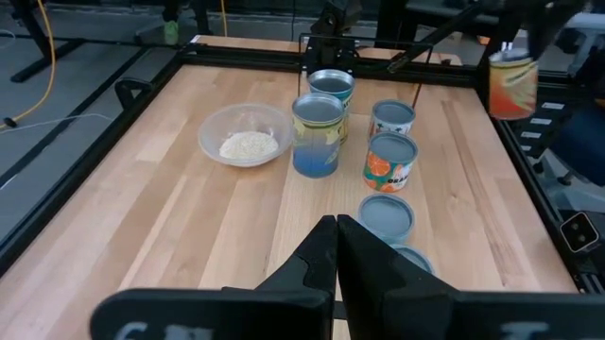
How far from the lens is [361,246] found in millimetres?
80

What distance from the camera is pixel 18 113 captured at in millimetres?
2022

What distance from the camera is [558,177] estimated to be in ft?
4.79

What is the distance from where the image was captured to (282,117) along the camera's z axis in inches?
21.18

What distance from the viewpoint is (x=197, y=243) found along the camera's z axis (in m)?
0.41

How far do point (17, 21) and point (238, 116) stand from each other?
401.1 cm

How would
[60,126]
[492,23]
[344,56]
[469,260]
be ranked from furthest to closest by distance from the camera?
[60,126] > [492,23] > [344,56] > [469,260]

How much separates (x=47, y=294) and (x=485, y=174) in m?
0.65

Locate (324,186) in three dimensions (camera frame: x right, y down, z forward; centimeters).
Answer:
(2.8, 1.9, 43.2)

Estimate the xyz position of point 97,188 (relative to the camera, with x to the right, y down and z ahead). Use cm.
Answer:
(-32.4, 2.4, 47.4)

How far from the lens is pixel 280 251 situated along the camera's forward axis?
357mm

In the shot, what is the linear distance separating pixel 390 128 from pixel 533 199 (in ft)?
0.89

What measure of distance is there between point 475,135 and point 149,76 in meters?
2.44

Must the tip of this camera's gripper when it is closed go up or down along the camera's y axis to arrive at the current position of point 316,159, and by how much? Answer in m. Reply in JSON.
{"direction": "up", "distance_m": 0.038}

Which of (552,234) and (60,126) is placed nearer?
(552,234)

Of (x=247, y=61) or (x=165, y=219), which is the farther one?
(x=247, y=61)

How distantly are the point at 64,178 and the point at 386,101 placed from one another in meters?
0.51

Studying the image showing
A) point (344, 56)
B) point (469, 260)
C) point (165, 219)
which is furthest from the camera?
point (344, 56)

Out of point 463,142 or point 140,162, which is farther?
point 463,142

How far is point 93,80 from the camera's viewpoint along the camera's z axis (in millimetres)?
2331

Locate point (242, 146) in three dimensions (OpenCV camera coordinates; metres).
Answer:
(-0.109, -0.046, 0.535)

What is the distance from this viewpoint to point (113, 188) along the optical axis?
476 mm

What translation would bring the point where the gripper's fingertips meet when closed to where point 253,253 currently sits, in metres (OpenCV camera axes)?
(-0.078, 0.088, 0.295)

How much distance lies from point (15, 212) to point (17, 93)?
1240 millimetres

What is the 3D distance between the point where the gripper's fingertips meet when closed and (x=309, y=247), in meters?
0.03

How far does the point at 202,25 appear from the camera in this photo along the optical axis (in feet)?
7.16

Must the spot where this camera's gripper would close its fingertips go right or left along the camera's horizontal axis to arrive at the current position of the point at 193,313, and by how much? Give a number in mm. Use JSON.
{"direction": "left", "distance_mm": 23}
